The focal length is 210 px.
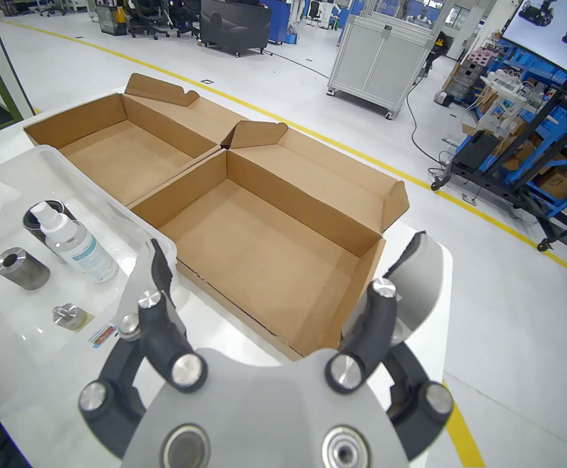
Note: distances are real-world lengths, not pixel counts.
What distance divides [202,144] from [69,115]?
0.294 meters

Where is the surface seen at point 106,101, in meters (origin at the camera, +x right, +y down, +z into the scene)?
(-0.389, -0.291, 0.471)

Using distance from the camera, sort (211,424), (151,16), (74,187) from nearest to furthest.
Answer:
(211,424)
(74,187)
(151,16)

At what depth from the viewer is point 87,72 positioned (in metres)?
2.163

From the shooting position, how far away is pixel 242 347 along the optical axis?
27.2 centimetres

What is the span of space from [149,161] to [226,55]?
12.937 ft

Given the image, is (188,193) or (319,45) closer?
(188,193)

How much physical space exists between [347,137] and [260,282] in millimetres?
2170

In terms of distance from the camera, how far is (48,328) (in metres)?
0.248

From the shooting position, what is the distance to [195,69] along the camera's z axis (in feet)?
8.728

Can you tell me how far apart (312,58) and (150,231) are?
214.53 inches

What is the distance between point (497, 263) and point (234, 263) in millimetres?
1885

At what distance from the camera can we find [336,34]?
659.6cm

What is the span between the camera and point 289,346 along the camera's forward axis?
0.225 meters

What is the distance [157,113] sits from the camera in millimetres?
456

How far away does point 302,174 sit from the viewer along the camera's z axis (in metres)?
0.436

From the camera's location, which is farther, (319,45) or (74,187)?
(319,45)

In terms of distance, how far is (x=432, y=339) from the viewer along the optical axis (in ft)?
1.036

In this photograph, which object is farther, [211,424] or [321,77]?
[321,77]

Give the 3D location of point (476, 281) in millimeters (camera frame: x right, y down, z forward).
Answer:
(1226, 332, 1197)

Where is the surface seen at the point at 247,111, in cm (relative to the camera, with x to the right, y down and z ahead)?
(-27.1, -112.5, 206.2)

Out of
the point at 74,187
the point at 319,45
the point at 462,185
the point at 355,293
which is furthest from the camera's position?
the point at 319,45

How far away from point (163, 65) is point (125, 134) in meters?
2.968
